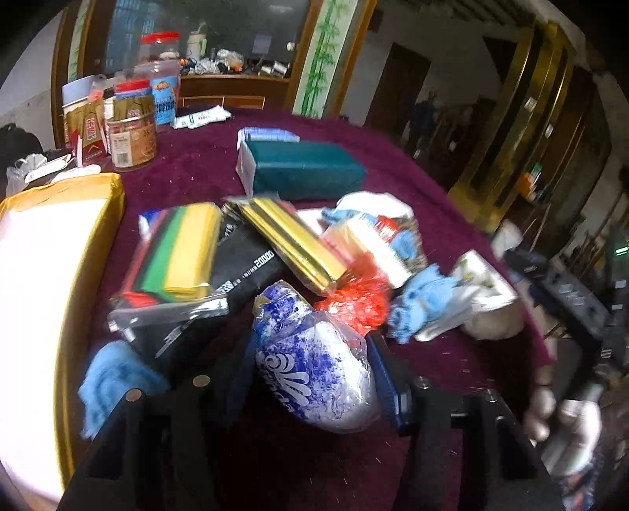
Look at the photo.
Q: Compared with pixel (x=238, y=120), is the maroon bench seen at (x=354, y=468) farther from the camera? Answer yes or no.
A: No
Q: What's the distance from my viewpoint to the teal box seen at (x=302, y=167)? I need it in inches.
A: 9.7
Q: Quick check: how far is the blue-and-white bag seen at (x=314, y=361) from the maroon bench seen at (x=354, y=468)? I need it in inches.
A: 3.5
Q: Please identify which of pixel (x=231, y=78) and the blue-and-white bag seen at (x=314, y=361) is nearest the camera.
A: blue-and-white bag seen at (x=314, y=361)
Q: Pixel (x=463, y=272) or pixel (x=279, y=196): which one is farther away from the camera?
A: pixel (x=279, y=196)
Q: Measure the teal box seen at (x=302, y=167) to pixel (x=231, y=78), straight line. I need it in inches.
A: 40.4
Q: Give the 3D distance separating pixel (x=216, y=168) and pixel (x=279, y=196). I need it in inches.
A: 4.8
